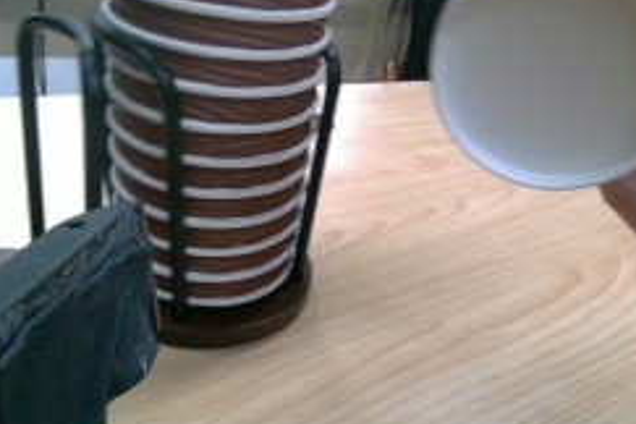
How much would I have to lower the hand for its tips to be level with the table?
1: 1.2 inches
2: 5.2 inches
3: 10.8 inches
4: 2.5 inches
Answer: 2
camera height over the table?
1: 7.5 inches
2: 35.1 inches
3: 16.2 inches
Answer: 1
